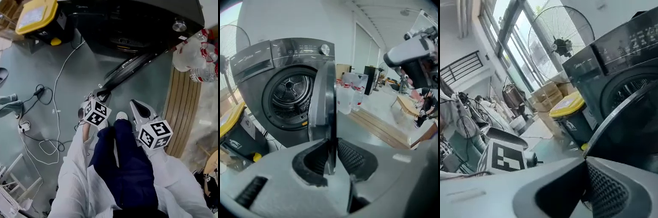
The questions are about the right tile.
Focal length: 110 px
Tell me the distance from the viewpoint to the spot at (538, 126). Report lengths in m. 2.89 m
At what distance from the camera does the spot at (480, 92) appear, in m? 5.69 m
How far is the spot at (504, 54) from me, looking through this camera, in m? 3.78 m
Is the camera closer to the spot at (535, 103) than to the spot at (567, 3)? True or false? false
